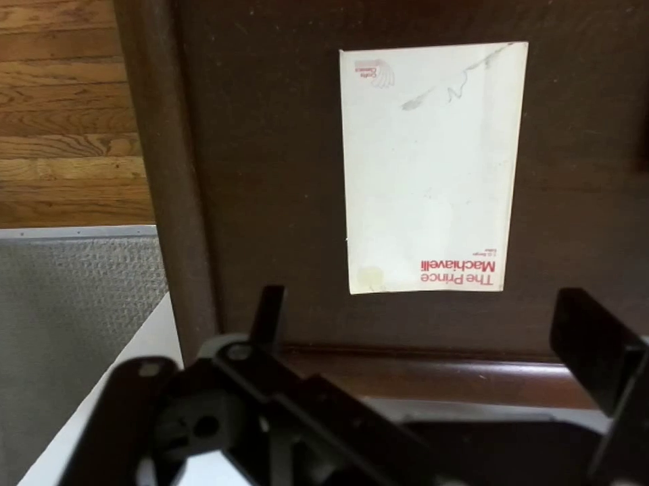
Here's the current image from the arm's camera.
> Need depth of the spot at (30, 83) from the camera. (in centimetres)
About 110.7 cm
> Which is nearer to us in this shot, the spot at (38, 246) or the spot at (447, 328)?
The spot at (447, 328)
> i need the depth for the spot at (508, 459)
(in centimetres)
About 8.5 cm
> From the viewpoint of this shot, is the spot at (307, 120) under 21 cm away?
No
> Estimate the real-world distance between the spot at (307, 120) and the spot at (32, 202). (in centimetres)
About 113.2 cm
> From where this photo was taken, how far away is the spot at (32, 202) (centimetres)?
About 124.4 cm
